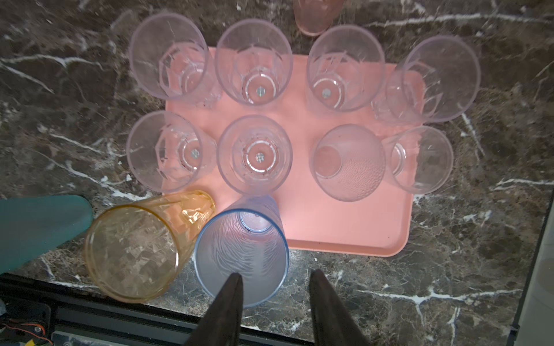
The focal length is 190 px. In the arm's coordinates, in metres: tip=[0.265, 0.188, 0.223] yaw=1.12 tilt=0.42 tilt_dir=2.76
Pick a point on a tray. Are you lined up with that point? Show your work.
Tray: at (344, 227)
Where the gripper would land: (277, 229)
Error right in the picture ≈ 0.104 m
Error up in the picture ≈ -0.044 m
Picture right, in the arm's axes = (cos(yaw), sin(yaw)) = (cos(1.12), sin(1.12)) = (0.436, 0.900)
Picture up, in the arm's axes = (-sin(yaw), cos(yaw)) = (-0.900, 0.436)
Move = error right × picture right + error up × picture up = 0.104 × (0.436, 0.900) + (-0.044) × (-0.900, 0.436) = (0.085, 0.074) m
New position = tip + move = (0.265, 0.188) + (0.085, 0.074) = (0.350, 0.262) m
Distance to move = √(0.085² + 0.074²) = 0.113 m
Lined up (within 0.02 m)? 0.113 ≥ 0.02, so no
